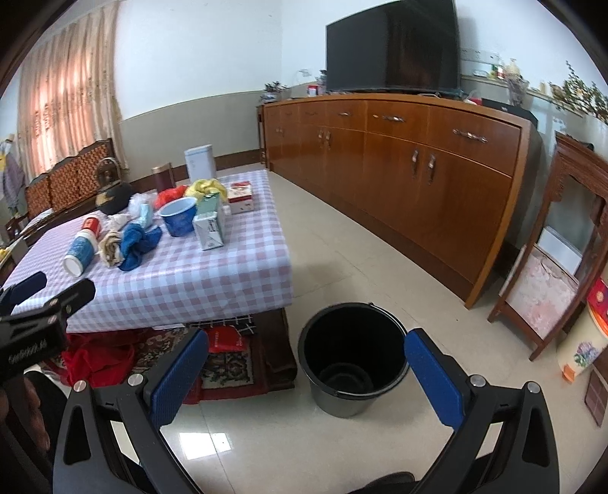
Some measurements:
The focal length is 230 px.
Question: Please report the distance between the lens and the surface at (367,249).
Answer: Looks like 115.1 cm.

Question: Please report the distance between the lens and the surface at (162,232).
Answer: Looks like 41.6 cm.

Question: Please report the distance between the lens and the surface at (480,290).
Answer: Looks like 73.8 cm.

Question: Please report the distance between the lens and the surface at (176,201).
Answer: Looks like 42.5 cm.

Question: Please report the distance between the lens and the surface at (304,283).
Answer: Looks like 95.7 cm.

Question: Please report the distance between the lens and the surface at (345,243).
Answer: Looks like 120.0 cm.

